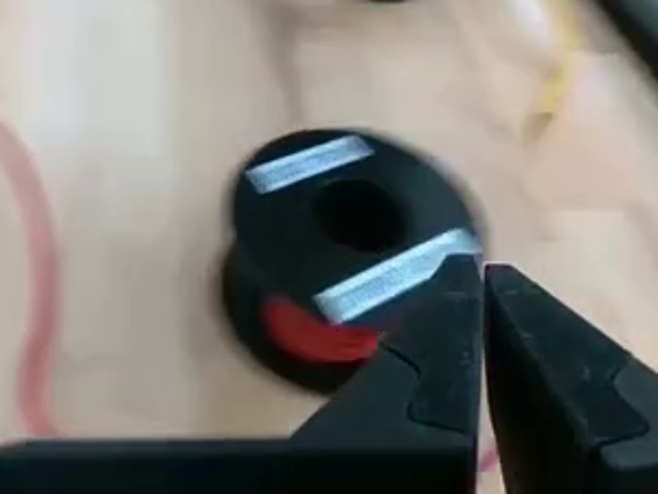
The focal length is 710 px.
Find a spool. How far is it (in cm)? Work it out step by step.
Location: (352, 216)
Edges: (234, 330), (416, 156)
Span in the image = √((416 − 234)² + (330 − 156)²) = 252 px
True span ≈ 6.9 cm
Distance from the camera = focal length × true span ÷ span in the image = 710 × 6.9 ÷ 252 = 19.4 cm
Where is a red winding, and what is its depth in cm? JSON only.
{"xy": [327, 343], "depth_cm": 16.6}
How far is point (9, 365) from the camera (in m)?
0.16
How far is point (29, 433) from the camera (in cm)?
15.4
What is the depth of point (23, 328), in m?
0.17
